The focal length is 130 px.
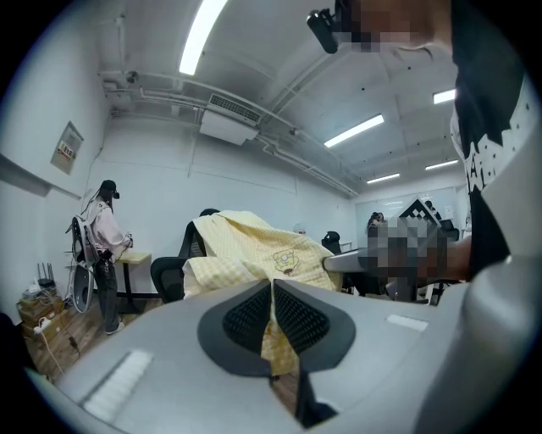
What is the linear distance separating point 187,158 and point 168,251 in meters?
1.622

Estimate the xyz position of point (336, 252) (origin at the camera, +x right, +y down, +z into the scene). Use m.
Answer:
(1.001, 0.540, 1.792)

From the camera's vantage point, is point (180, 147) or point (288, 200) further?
point (288, 200)

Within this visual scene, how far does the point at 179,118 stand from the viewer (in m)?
1.751

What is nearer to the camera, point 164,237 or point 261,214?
point 164,237

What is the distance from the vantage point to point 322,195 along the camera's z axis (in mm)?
4304

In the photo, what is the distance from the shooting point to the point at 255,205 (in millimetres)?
2710

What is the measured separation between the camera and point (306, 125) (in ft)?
8.744

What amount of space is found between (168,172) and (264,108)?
1.878 m

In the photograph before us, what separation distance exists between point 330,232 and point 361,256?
6.156 feet

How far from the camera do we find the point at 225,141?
2.397m

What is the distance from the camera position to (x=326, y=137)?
120.03 inches

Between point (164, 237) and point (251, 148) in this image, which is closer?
point (164, 237)

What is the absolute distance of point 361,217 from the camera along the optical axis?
5.092 meters

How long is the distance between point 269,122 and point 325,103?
4.133 feet

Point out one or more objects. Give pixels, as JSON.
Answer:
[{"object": "garment", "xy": [253, 251]}, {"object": "yellow cloth", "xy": [276, 342]}]

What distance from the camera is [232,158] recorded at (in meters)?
2.481

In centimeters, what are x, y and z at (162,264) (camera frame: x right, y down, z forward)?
(-33.2, 14.7, 30.9)
